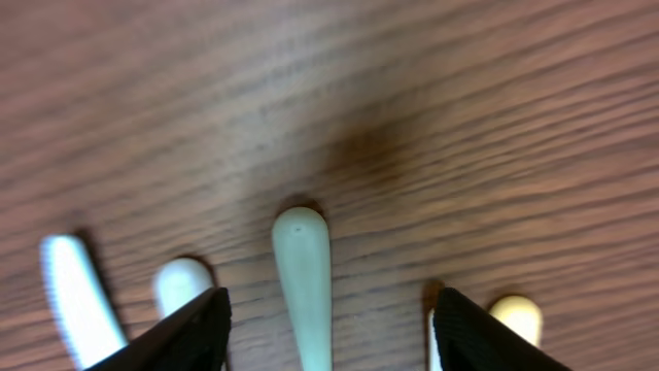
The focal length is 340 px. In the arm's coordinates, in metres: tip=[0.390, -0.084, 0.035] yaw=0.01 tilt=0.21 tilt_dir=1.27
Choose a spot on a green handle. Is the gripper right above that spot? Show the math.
Green handle: at (302, 278)
Spot straight below the gripper: (320, 247)
Offset right in the image ≈ -0.007 m
Offset up in the image ≈ -0.014 m
Image right, in the arm's axes = (cos(yaw), sin(yaw)) = (cos(0.01), sin(0.01)) = (1.000, 0.010)
Image up, in the arm's axes = (-sin(yaw), cos(yaw)) = (-0.010, 1.000)
Move = offset right · image right + offset up · image up = -0.007 · (1.000, 0.010) + (-0.014) · (-0.010, 1.000) = (-0.007, -0.014) m
New position = tip + move = (0.390, -0.084) + (-0.007, -0.014) = (0.383, -0.098) m
Length of the move = √((-0.007)² + (-0.014)²) = 0.016 m
Lined up (within 0.02 m)? 0.016 < 0.02, so yes
